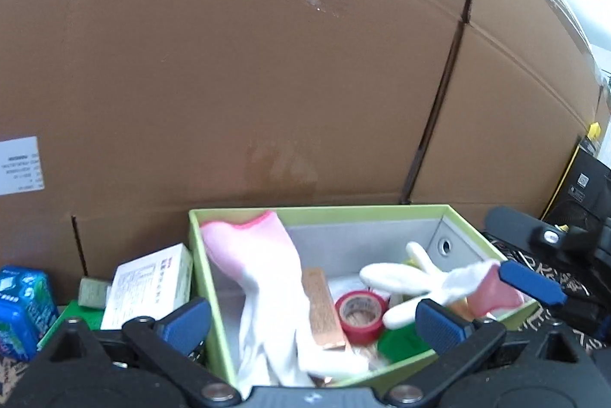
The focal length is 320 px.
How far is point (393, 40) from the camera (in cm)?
23.2
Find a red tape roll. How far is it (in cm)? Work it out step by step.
Location: (359, 309)
Edges: (356, 290), (372, 342)
Apparent size = sqrt((372 - 356)**2 + (342 - 290)**2) = 54 px
Actual size ~ 5.0 cm
Depth = focal length * actual size / apparent size = 320 * 5.0 / 54 = 29.6 cm
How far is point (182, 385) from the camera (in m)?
0.062
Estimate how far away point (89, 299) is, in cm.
20.9
